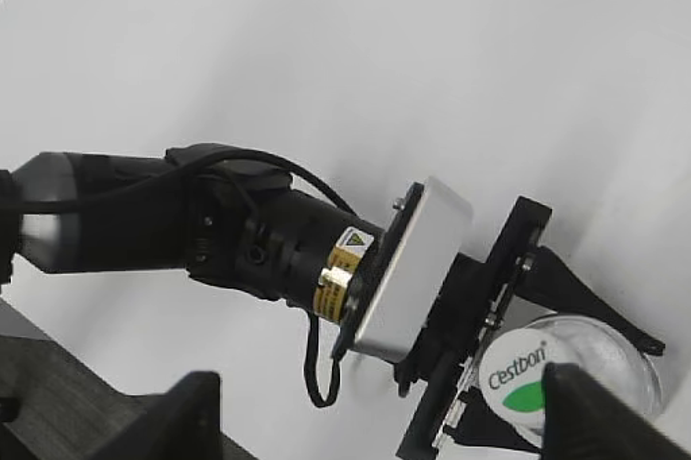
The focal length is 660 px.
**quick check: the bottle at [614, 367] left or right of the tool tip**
right

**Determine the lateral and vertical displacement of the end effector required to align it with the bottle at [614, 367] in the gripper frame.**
0.094m to the right; 0.066m down

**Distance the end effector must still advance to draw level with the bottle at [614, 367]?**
0.122m

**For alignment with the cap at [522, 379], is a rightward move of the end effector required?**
yep

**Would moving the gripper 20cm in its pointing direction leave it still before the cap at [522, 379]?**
nope

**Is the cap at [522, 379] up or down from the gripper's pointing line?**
down

